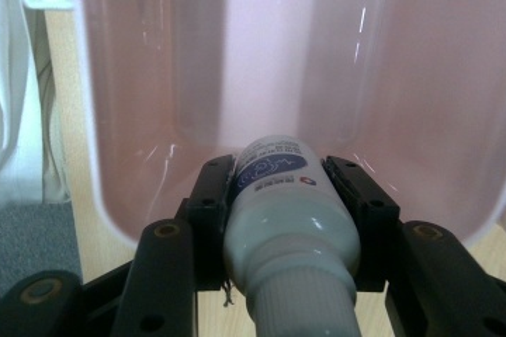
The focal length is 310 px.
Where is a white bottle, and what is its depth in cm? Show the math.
Position in the image: (291, 239)
Edges: (225, 236), (357, 236)
Apparent size = 357 − 225 = 132 px
True size ≈ 3.1 cm
Distance = focal length × true size / apparent size = 310 × 3.1 / 132 = 7.3 cm
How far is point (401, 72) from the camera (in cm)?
20.6
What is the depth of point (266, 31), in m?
0.205
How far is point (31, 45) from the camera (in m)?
0.224
